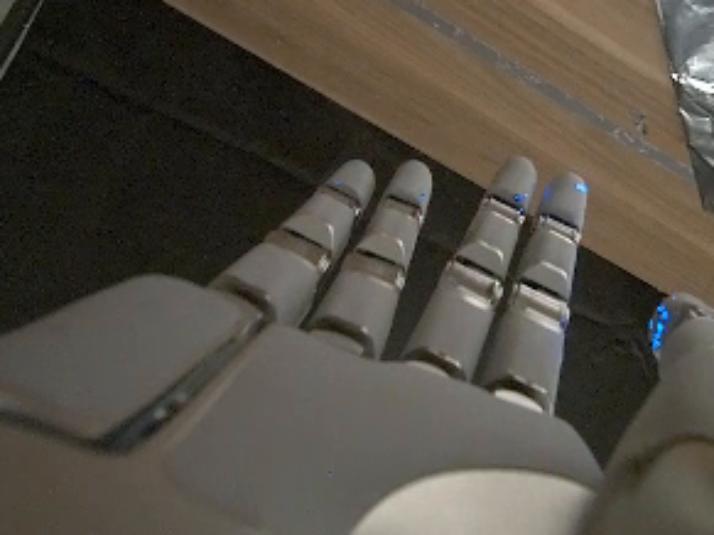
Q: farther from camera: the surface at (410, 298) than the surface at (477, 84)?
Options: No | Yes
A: Yes
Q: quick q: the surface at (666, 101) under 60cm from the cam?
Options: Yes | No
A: Yes
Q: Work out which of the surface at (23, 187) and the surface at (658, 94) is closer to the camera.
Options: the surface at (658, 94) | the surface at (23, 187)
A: the surface at (658, 94)
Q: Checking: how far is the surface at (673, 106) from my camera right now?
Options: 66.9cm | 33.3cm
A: 33.3cm
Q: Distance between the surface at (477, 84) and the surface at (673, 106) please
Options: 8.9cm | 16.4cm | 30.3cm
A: 16.4cm
